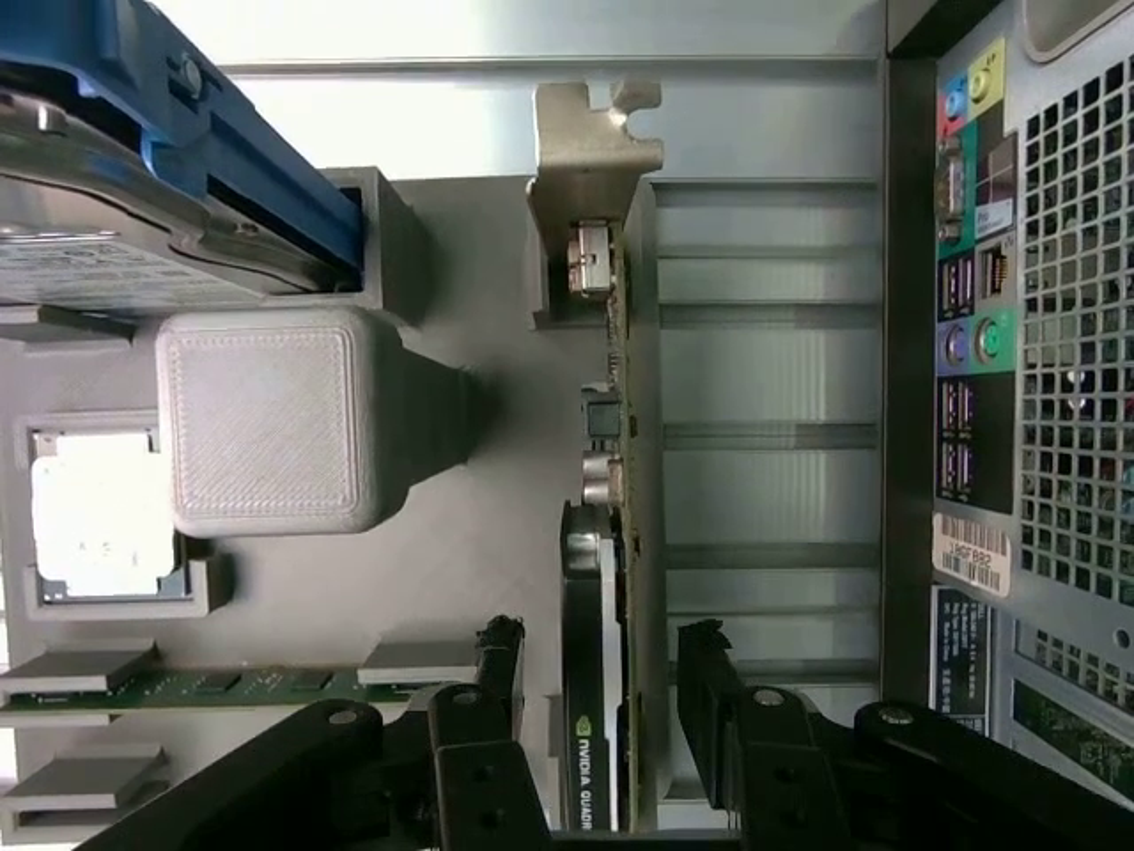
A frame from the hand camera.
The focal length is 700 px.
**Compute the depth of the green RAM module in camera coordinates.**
21.4 cm.

